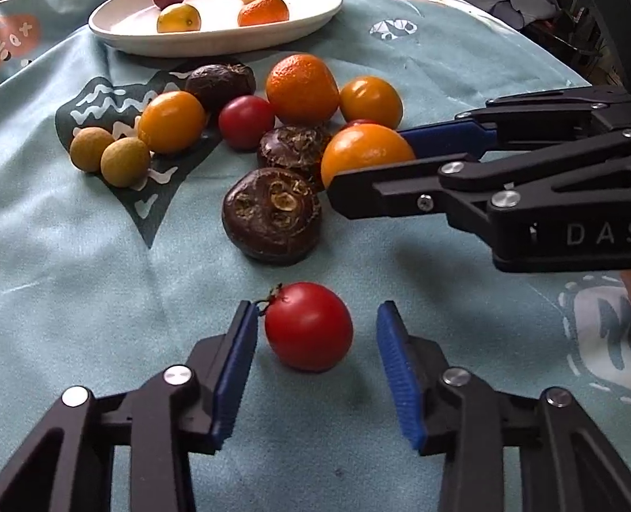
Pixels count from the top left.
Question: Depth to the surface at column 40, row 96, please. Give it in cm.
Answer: It's roughly 20.7 cm from the lens.

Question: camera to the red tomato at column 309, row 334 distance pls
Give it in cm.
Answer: 11.2 cm.

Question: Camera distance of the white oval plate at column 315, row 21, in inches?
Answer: That's 9.4 in.

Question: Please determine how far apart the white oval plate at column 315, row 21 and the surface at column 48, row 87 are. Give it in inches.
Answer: They're about 9.4 in apart.

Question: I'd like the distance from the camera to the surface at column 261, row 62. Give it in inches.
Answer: Looks like 9.3 in.

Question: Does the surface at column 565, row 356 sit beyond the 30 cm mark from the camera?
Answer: no

